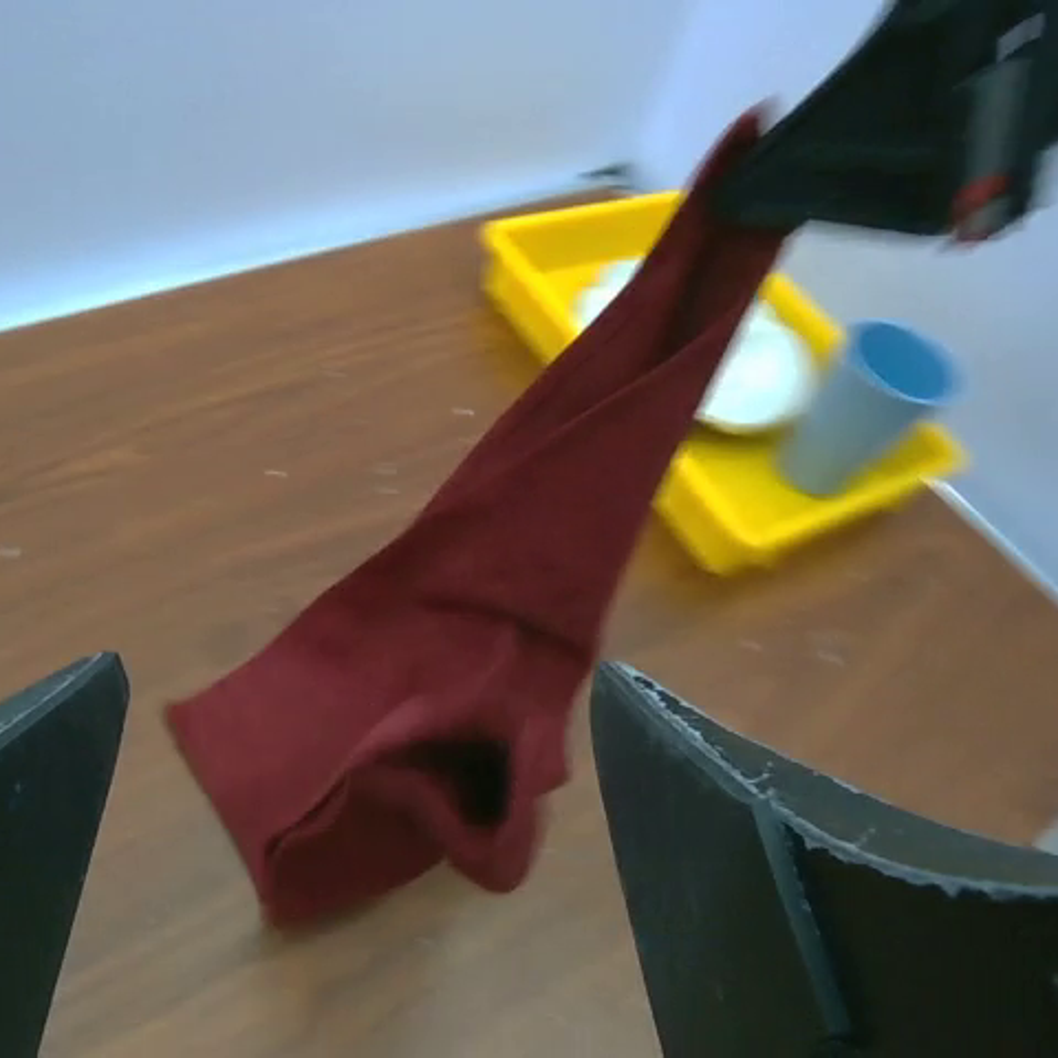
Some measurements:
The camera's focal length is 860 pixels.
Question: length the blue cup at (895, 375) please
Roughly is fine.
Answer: 14 centimeters.

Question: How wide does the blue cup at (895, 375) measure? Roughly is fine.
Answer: 7 centimeters.

